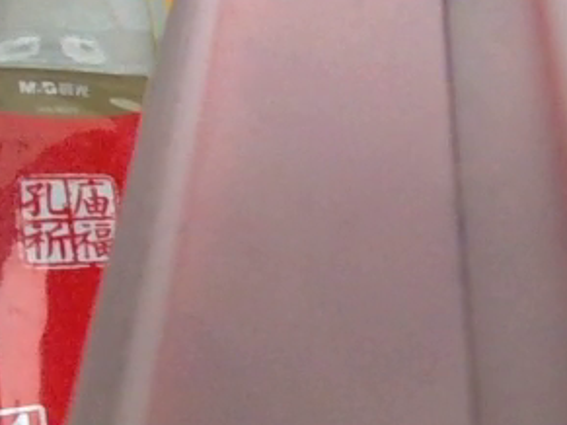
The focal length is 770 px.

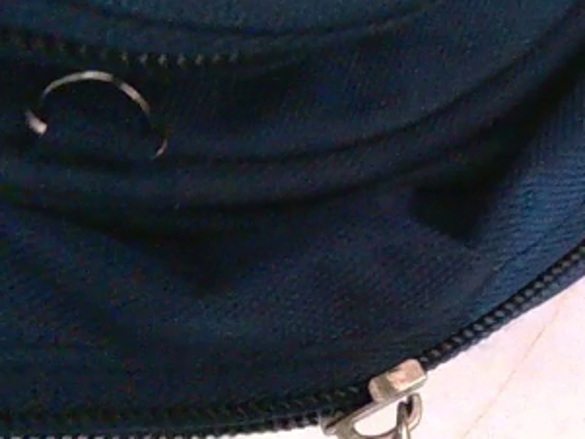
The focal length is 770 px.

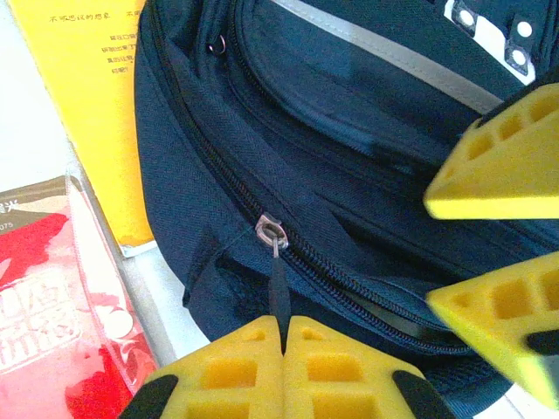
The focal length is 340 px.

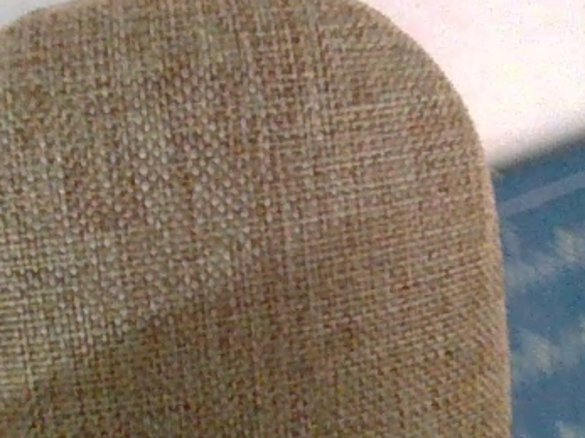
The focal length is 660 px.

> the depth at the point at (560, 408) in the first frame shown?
The depth is 6.3 cm.
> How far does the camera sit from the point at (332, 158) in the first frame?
7.9 cm from the camera.
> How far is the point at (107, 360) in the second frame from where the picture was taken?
Maybe 10.9 cm.
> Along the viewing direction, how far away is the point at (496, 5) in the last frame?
Close to 17.7 cm.
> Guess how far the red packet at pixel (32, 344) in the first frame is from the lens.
I'd say 27.3 cm.
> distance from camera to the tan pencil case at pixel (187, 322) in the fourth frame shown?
5.7 cm or so.
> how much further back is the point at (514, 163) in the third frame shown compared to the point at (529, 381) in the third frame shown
3.3 cm behind.
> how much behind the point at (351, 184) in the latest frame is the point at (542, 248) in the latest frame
Close to 12.9 cm.
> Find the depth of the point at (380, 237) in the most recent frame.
Depth: 6.2 cm.
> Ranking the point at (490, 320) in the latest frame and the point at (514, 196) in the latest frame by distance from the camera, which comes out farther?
I'd go with the point at (514, 196) in the latest frame.
